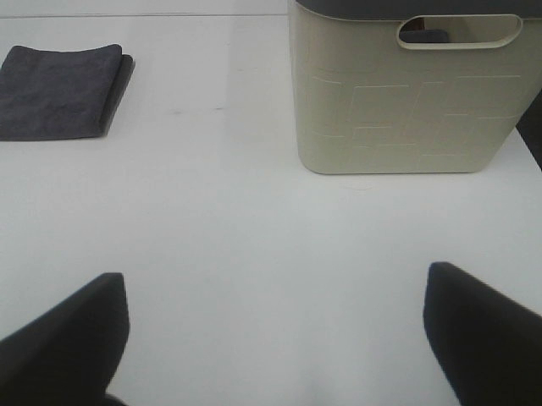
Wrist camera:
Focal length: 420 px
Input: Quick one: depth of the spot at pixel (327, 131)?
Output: 403 mm
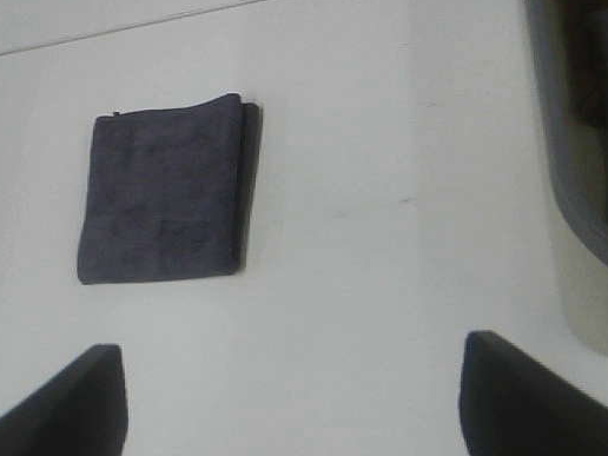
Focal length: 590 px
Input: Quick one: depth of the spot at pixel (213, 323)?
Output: 463 mm
